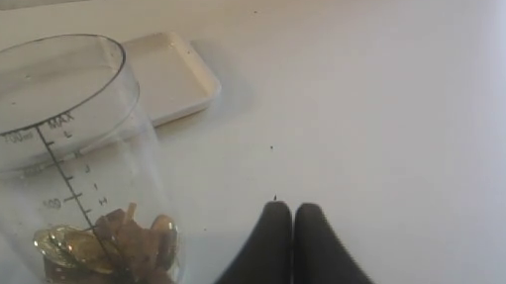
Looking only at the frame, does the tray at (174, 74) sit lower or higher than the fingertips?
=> higher
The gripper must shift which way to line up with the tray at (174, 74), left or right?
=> left
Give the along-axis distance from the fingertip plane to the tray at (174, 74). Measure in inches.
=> 16.2
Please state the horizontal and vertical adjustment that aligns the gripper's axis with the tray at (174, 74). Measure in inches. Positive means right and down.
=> -4.6, 2.5
